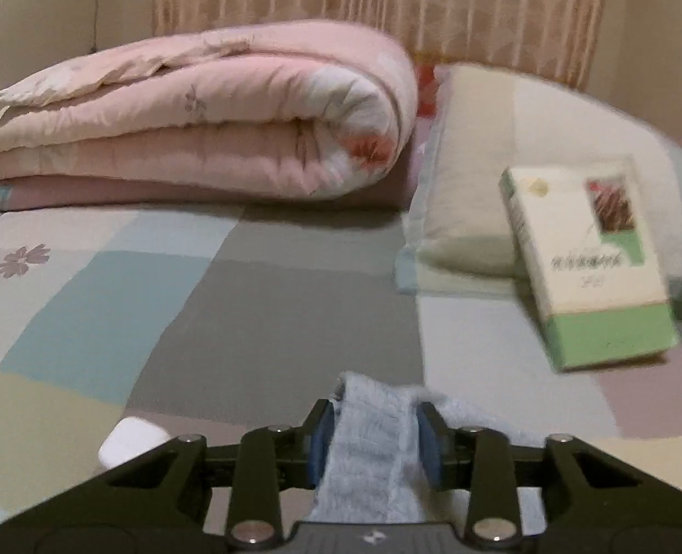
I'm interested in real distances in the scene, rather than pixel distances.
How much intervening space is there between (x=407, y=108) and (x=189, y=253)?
1.063ft

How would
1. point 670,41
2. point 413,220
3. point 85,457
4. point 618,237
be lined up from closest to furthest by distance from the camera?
point 85,457 < point 618,237 < point 413,220 < point 670,41

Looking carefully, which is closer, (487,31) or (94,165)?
(94,165)

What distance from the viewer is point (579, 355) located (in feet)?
1.08

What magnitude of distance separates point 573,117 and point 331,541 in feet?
1.82

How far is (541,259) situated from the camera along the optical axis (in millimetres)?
373

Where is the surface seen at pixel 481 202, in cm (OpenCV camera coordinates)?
(15.7, -8.7, 44.2)

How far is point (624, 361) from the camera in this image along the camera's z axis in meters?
0.34

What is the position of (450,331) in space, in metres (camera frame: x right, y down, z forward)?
(0.102, 0.050, 0.375)

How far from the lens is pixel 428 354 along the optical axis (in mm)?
347

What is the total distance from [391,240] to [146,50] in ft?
1.54

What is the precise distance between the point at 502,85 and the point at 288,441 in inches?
22.75

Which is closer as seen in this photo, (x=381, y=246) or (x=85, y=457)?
(x=85, y=457)

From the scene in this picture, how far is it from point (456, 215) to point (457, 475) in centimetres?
39.9

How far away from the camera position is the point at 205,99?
1.545ft

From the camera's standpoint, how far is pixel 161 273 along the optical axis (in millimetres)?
439

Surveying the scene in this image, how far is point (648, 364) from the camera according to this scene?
1.103ft

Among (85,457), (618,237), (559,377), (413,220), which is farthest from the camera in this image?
(413,220)

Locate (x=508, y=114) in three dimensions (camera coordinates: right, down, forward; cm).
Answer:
(21.1, -21.5, 47.5)

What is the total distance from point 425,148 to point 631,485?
0.54 metres

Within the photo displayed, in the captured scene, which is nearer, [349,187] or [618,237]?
[618,237]

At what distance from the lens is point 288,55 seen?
45.4 cm

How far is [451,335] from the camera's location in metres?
0.37
